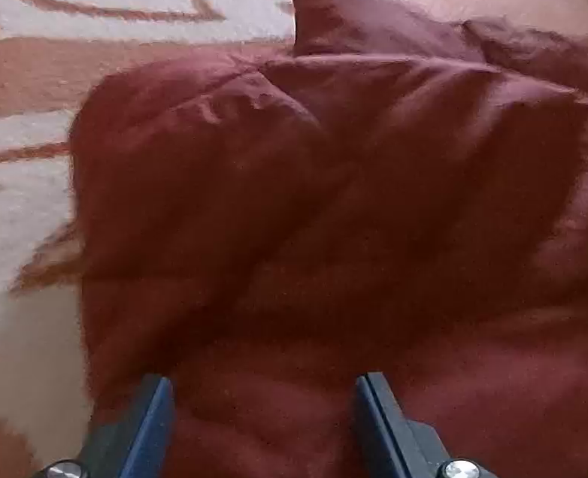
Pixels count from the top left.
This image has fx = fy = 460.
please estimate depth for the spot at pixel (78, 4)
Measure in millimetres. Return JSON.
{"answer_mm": 356}
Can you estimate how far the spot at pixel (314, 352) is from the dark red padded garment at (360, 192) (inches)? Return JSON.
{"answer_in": 1.9}
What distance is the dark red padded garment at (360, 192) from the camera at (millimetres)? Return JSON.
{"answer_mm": 135}
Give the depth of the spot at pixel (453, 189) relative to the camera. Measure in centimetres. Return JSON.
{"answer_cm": 13.5}
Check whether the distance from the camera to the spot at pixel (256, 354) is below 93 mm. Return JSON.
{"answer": false}
